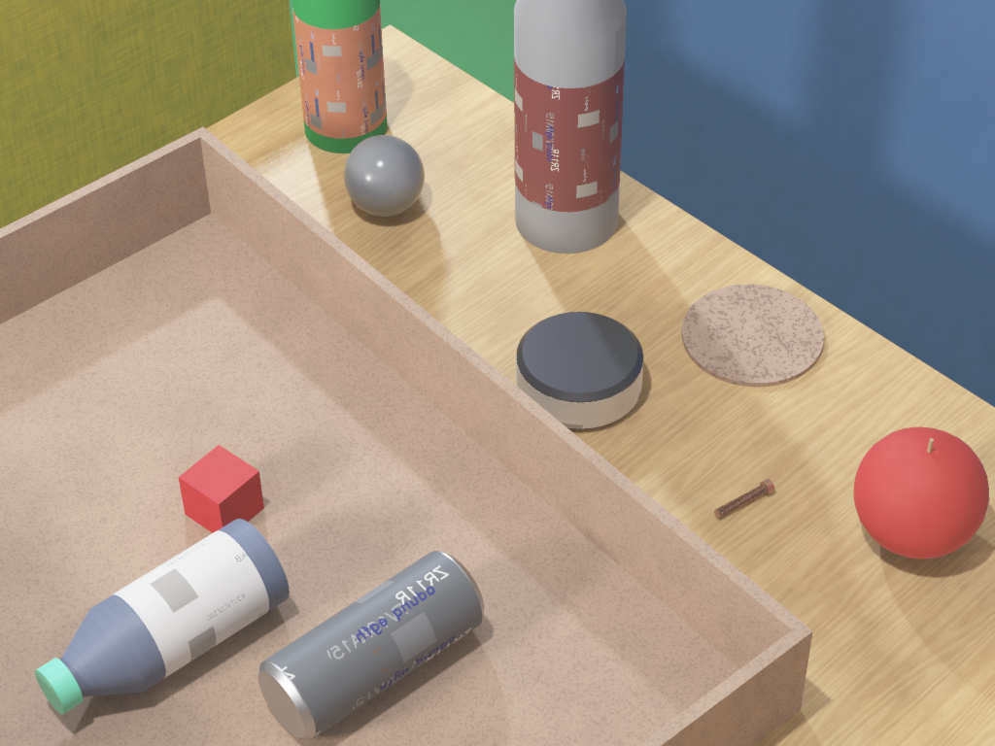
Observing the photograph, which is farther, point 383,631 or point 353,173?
point 353,173

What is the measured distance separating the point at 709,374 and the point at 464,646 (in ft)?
0.931

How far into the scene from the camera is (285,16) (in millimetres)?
1846

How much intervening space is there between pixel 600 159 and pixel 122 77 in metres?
0.484

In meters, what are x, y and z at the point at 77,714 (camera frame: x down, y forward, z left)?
(0.201, 1.236, 0.247)

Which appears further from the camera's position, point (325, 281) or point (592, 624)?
point (325, 281)

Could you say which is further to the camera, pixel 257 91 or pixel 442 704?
pixel 257 91

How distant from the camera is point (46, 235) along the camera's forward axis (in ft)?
4.762

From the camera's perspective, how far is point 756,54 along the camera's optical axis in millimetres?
1770

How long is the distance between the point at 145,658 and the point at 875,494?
1.471 ft

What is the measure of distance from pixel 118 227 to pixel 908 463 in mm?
586

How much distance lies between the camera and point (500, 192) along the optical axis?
5.141 feet

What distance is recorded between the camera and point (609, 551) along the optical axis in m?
1.312

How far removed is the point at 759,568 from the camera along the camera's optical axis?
1.312 meters

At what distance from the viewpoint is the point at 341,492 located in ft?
4.447

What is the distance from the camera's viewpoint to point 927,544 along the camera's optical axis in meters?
1.276

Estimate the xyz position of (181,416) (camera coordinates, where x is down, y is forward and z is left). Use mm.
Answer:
(29, 1405, 212)
